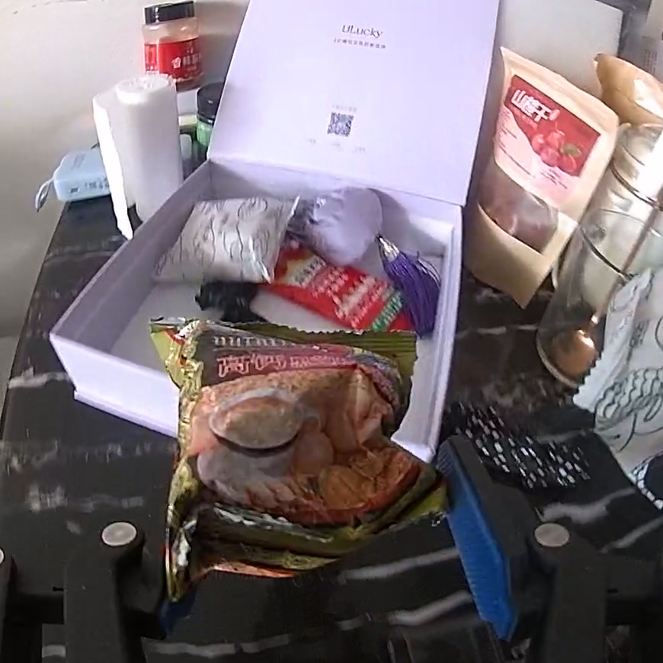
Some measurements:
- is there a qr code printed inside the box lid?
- yes, there's a qr code on the inside of the lid.
- How wide must the gripper open to fit around the lilac pouch at (343, 220) in centimeters? Round it. Spell it out.
- Six centimetres
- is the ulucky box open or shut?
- open
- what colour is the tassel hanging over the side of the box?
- the tassel is purple.
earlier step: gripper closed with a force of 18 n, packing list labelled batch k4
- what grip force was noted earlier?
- 18 n
- How do the red-label pouch at (541, 159) and the table at (38, 472) compare, which is closer to the camera?
- The table
